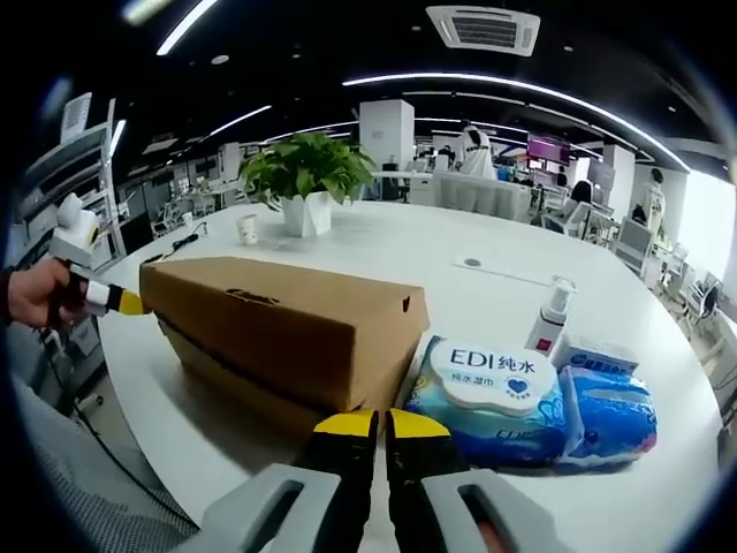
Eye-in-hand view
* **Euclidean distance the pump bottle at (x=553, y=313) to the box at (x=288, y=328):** 23 centimetres.
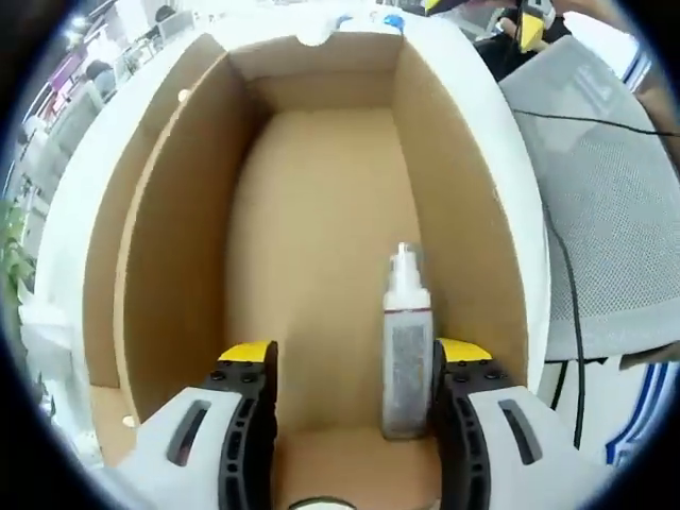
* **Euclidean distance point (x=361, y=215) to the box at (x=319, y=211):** 3 centimetres.
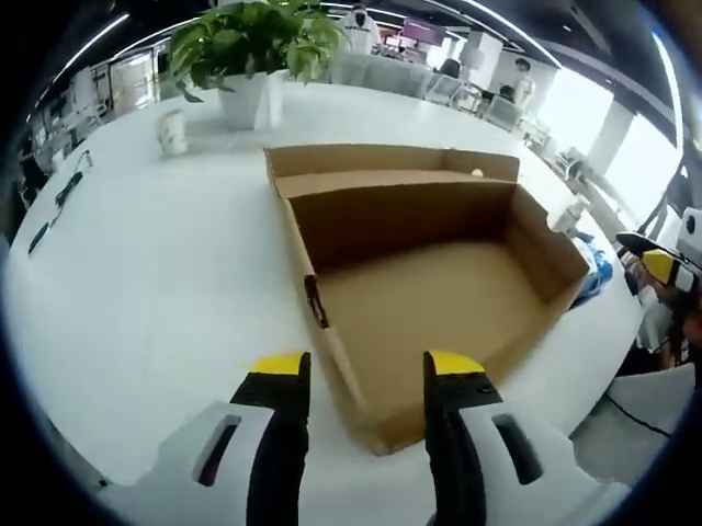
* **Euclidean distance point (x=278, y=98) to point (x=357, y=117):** 21 centimetres.
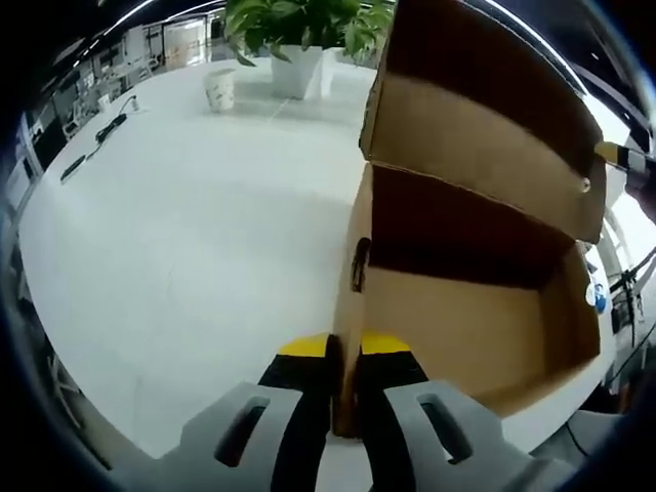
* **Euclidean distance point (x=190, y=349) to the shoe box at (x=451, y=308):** 23 centimetres.
